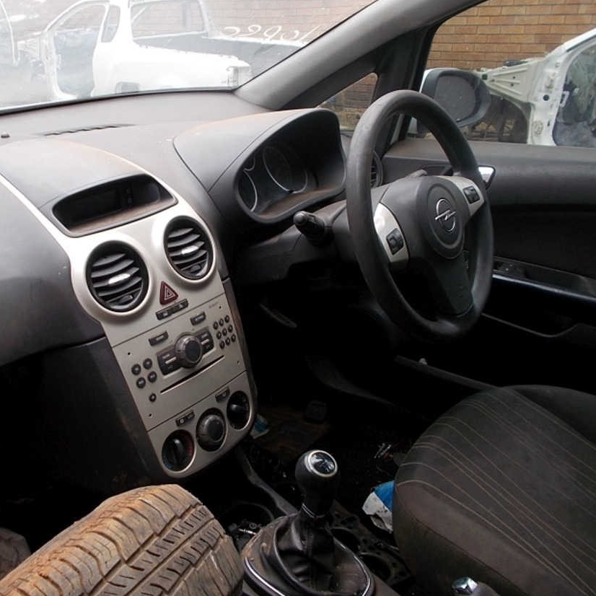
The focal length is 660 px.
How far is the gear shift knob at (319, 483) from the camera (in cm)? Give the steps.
Edge pixels: (317, 449), (316, 517)
Actual size ≈ 8.0 cm
Size in the image = √((317 − 316)² + (517 − 449)²) = 68 px
Depth = focal length × actual size ÷ size in the image = 660 × 8.0 ÷ 68 = 77.6 cm
